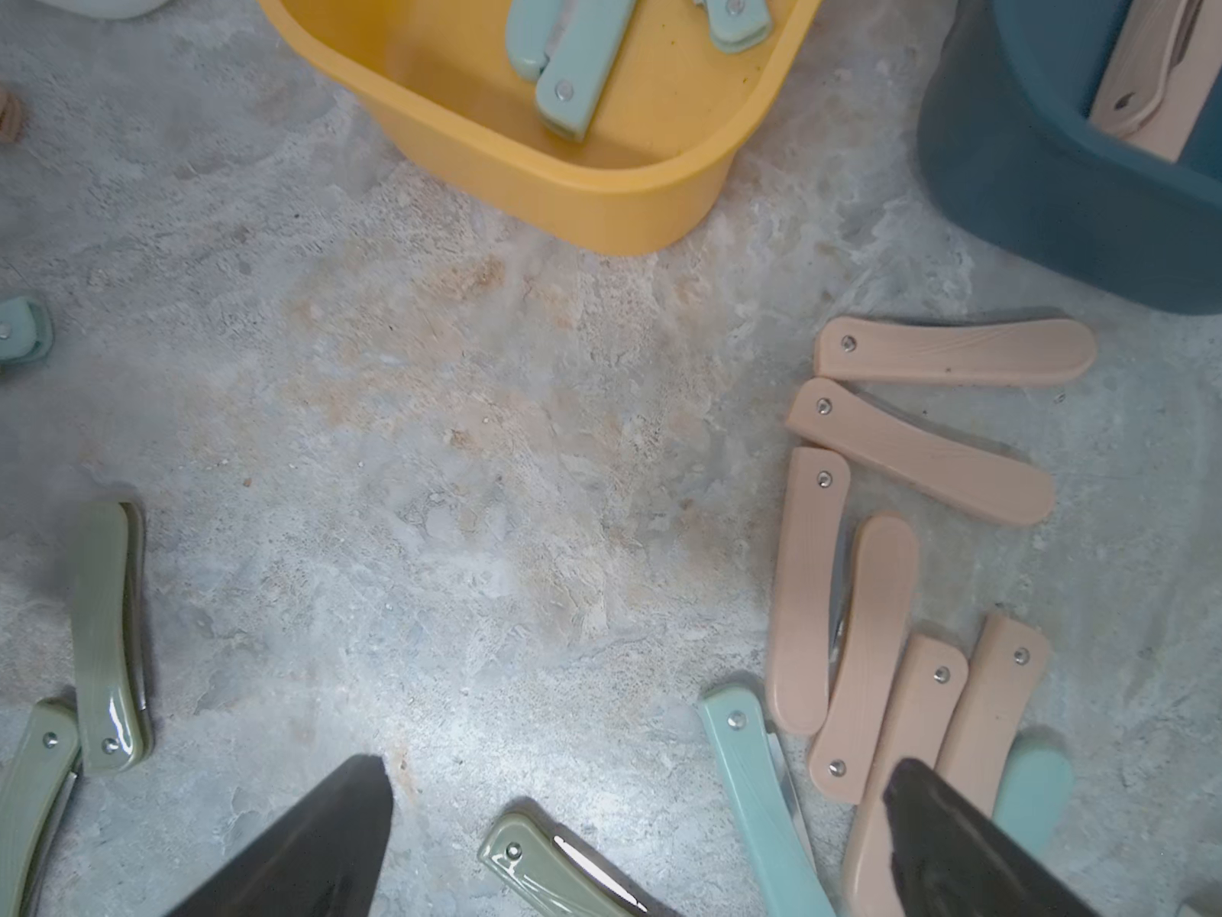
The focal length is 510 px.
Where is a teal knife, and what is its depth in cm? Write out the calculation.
Location: (747, 750)
Edge pixels: (734, 816), (795, 795)
Size in pixels = √((795 - 734)² + (816 - 795)²) = 65 px
Actual size ≈ 2.5 cm
Depth = focal length × actual size / size in pixels = 510 × 2.5 / 65 = 19.6 cm
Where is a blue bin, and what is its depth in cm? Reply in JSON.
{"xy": [1001, 154], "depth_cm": 15.8}
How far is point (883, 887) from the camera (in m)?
0.19
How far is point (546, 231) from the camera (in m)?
0.21
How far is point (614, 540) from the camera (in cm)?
20.6
